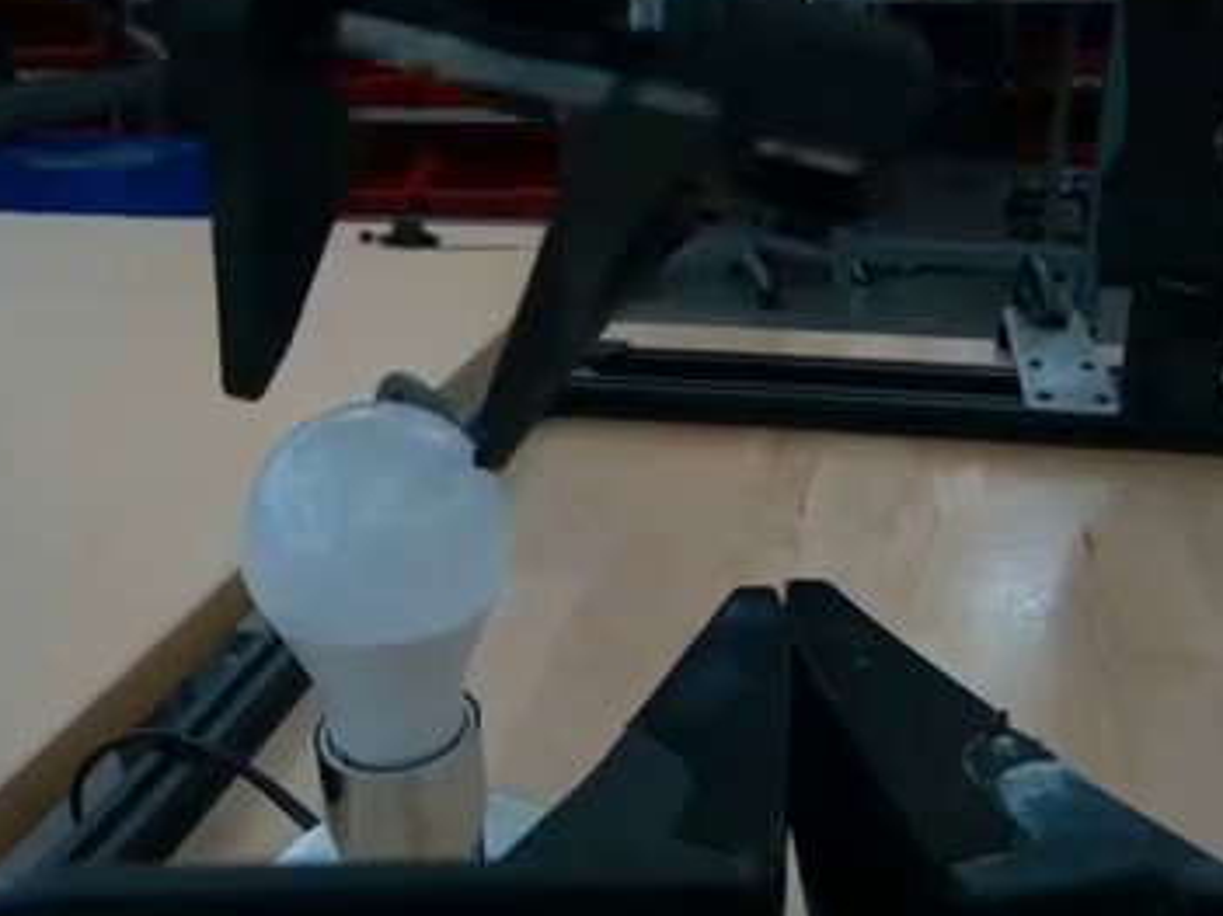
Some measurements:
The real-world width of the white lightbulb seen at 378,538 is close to 0.059 meters.
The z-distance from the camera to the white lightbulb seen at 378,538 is 0.254 meters.
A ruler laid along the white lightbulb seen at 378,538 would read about 0.087 meters.
